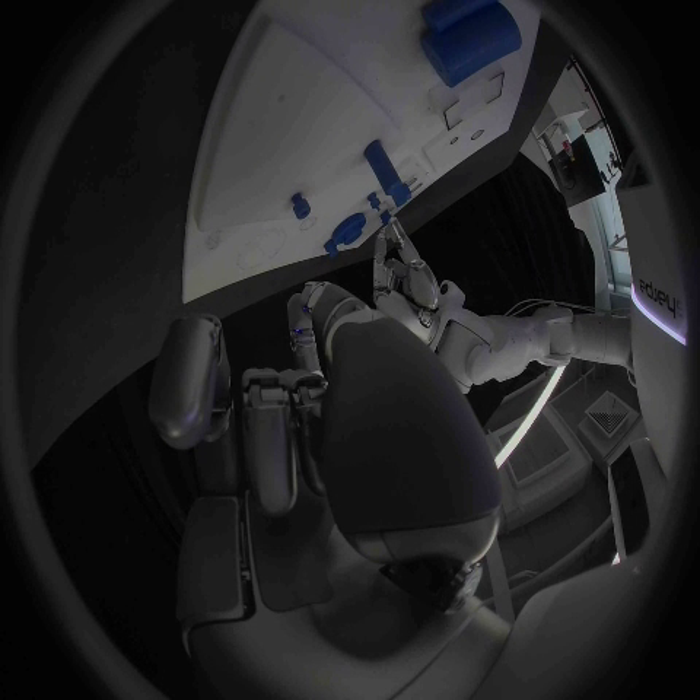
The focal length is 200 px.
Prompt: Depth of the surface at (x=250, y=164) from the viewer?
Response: approximately 3.3 inches

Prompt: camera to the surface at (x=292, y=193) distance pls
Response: approximately 5.1 inches

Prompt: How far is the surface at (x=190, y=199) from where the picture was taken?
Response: approximately 3.5 inches

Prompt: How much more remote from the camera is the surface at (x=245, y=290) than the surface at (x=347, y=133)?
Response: approximately 6.9 inches

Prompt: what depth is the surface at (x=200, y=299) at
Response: approximately 7.9 inches

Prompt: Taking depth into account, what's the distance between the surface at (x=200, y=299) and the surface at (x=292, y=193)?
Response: approximately 6.3 inches

